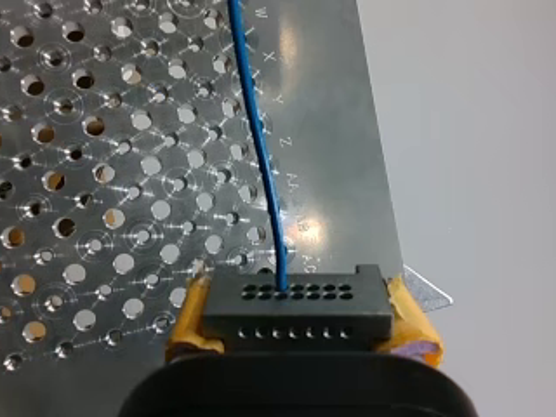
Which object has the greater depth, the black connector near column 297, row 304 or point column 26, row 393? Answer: Point column 26, row 393.
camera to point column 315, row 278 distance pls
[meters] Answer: 0.123m.
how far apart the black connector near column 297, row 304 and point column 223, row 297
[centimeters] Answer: 1.7cm.
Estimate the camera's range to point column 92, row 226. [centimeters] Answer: 22.6cm.
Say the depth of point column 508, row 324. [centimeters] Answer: 98.0cm.
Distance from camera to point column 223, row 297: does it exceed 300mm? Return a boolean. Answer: False
